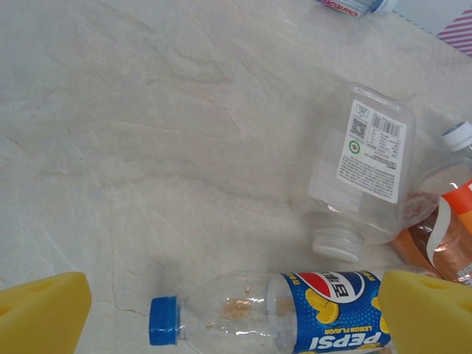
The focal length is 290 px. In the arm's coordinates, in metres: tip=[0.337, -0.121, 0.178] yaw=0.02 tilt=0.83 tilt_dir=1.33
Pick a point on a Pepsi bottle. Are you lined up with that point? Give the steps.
Pepsi bottle: pixel (324, 313)
Spot straight below the gripper: (180, 284)
Offset right in the image ≈ 0.092 m
Offset up in the image ≈ -0.020 m
Image right, in the arm's axes = (cos(yaw), sin(yaw)) = (cos(0.02), sin(0.02)) = (1.000, 0.020)
Image up, in the arm's axes = (-sin(yaw), cos(yaw)) = (-0.020, 1.000)
Move = offset right × image right + offset up × image up = 0.092 × (1.000, 0.020) + (-0.020) × (-0.020, 1.000) = (0.092, -0.018) m
Target = tip + move = (0.337, -0.121) + (0.092, -0.018) = (0.429, -0.139) m
Distance to move = √(0.092² + (-0.018)²) = 0.094 m
Lined up (within 0.02 m)? 0.094 ≥ 0.02, so no
